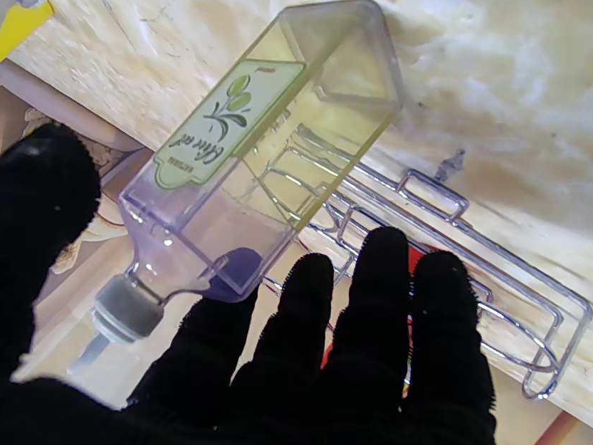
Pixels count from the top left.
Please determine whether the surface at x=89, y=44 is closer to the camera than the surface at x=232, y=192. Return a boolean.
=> False
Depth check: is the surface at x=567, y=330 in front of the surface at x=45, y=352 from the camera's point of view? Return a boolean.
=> True
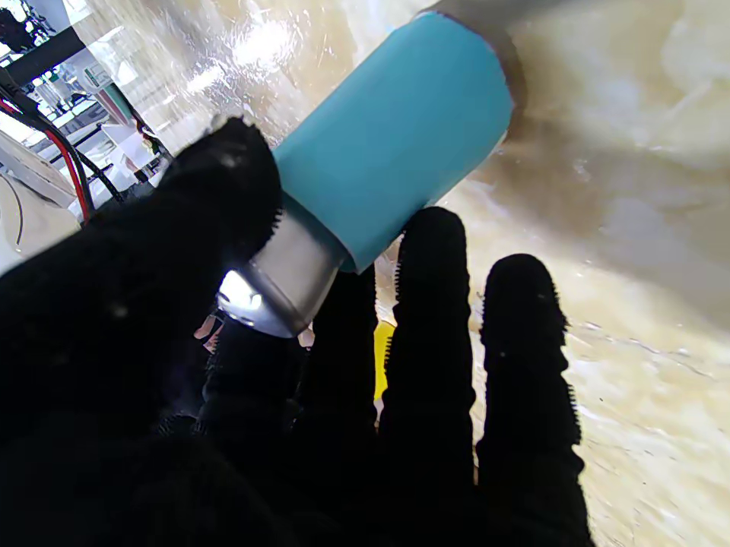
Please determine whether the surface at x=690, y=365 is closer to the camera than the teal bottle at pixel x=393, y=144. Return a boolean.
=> False
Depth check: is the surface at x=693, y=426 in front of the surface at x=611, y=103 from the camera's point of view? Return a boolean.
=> False
